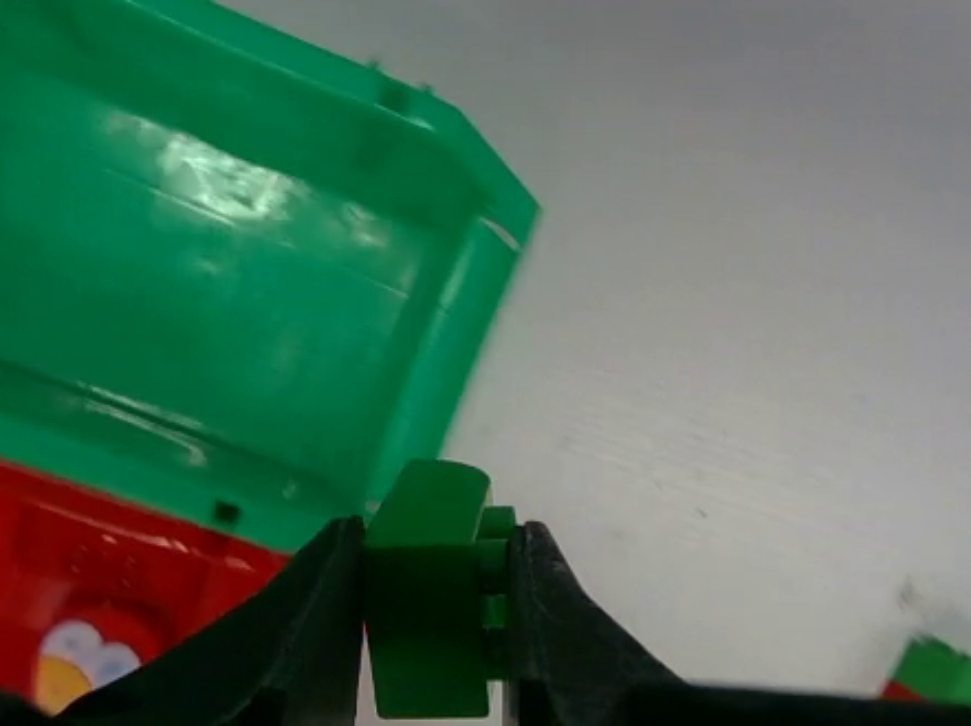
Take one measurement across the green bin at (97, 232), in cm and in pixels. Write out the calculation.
True size ~ 11.9 cm
Edge pixels: (44, 470), (214, 5)
Size in the image = sqrt((214 - 44)**2 + (470 - 5)**2) = 495 px
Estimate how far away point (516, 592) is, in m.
0.110
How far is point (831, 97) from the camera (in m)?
0.316
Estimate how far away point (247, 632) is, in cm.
9.5
